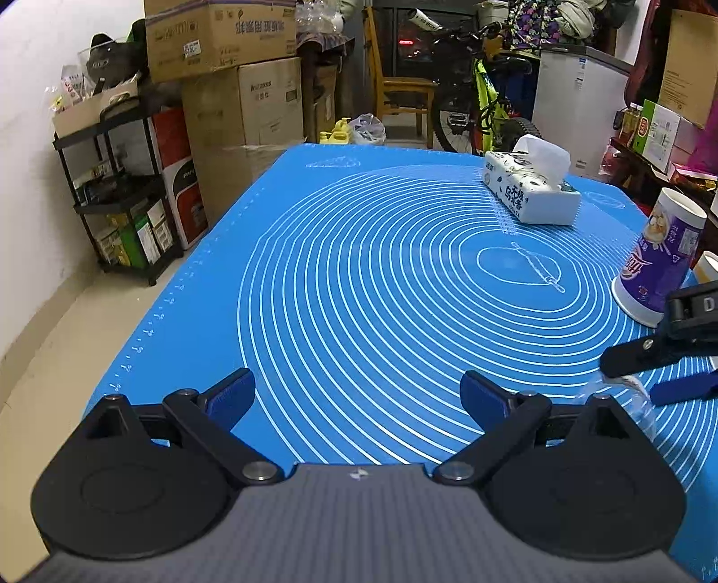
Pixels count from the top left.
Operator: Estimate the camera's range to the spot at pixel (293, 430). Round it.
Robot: 19cm.
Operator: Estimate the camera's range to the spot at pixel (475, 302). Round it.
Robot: 27cm.
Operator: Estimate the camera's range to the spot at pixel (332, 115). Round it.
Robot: 159cm.
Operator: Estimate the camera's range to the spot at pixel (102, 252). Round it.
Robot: 96cm.
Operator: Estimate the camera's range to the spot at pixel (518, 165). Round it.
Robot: 39cm.
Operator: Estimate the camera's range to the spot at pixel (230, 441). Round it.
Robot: 7cm.
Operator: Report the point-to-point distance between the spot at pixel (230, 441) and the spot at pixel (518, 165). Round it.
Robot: 45cm.
